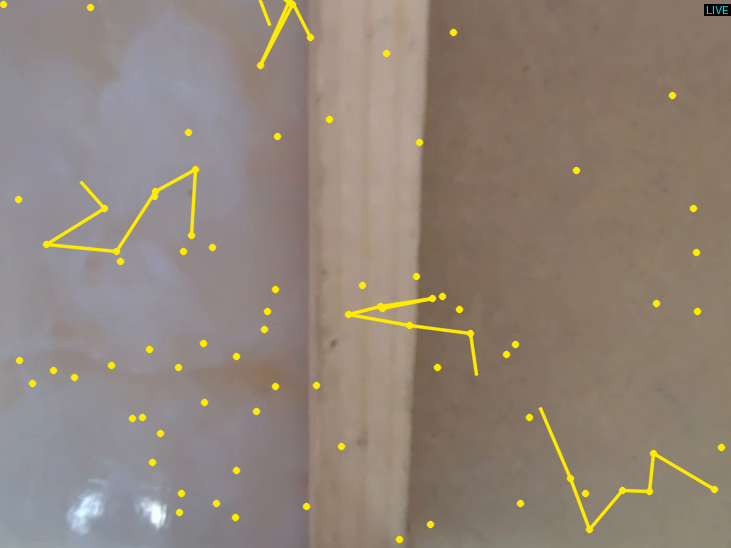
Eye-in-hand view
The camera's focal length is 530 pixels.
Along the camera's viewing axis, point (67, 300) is 90 mm out.
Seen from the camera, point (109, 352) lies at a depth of 92 mm.
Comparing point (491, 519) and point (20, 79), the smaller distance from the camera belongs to point (20, 79).
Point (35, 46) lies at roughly 84 mm from the camera.
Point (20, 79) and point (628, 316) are 110 mm apart.
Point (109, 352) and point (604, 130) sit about 93 mm from each other.
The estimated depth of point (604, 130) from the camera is 94 mm.
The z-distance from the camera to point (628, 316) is 99 mm.
